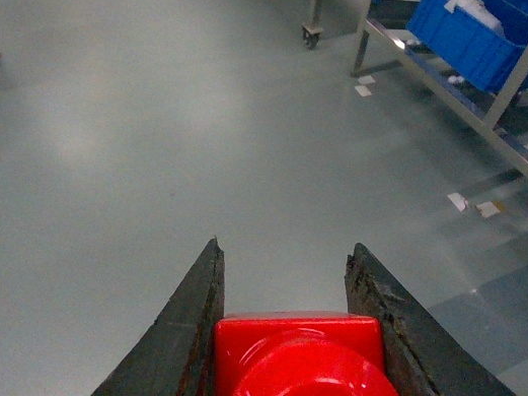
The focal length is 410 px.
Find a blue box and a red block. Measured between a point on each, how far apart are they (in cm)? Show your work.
Blue box: at (480, 55), depth ≈ 125.7 cm
Red block: at (309, 352), depth ≈ 7.1 cm
Gap across the image ≈ 80.3 cm
Depth gap = 125.7 − 7.1 = 118.6 cm
Straight-line distance = √(gap across the image² + depth gap²) = √(80.3² + 118.6²) = 143.2 cm
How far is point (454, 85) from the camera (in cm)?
132.6
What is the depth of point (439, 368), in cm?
6.4
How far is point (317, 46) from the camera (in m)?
1.91
